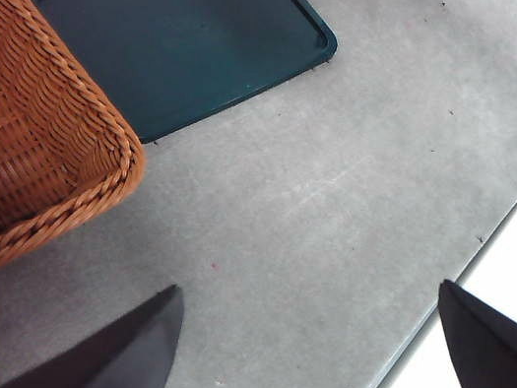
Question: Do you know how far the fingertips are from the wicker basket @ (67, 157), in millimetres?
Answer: Approximately 257mm.

